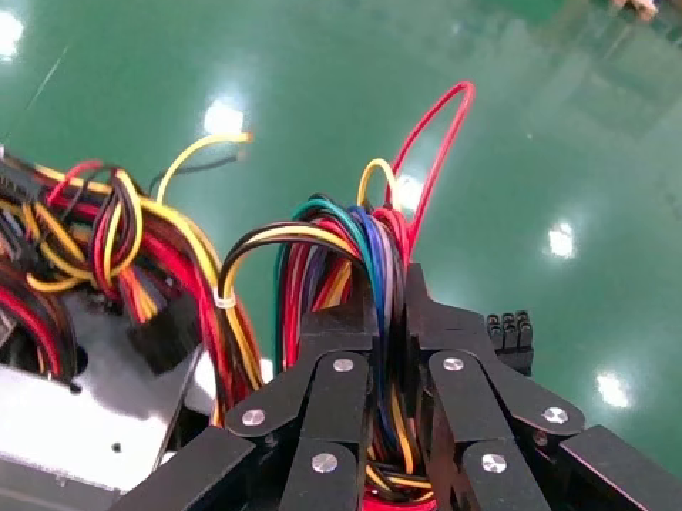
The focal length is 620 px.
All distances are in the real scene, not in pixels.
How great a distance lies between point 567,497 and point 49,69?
2.011m

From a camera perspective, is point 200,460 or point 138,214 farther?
point 138,214

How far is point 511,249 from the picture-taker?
210.4cm

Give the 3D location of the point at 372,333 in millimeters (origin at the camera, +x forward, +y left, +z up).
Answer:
(130, -7, -16)

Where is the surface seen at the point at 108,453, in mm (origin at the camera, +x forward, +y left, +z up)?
(209, 79, -67)

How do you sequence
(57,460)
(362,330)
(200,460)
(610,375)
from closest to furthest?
(200,460)
(362,330)
(57,460)
(610,375)

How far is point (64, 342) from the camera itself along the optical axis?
0.723 feet

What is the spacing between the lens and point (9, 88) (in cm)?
169.8

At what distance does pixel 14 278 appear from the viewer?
0.703 feet

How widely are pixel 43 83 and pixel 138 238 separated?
178.5 centimetres

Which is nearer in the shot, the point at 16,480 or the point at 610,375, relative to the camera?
the point at 16,480

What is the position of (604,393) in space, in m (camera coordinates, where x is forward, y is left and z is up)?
(1.816, -0.780, -0.410)

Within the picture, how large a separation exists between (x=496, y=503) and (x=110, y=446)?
168mm

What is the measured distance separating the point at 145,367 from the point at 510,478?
0.181 m

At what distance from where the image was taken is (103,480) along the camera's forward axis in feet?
0.665

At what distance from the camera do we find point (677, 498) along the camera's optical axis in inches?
3.20

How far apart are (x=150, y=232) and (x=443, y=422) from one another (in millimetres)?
155

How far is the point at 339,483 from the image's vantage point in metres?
0.085

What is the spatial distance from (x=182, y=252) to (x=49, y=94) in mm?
1754

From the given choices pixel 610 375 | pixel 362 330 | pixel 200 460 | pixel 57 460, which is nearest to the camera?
pixel 200 460

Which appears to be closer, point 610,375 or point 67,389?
point 67,389

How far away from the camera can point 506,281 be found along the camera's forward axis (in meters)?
1.990

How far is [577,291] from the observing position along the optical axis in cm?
209.4
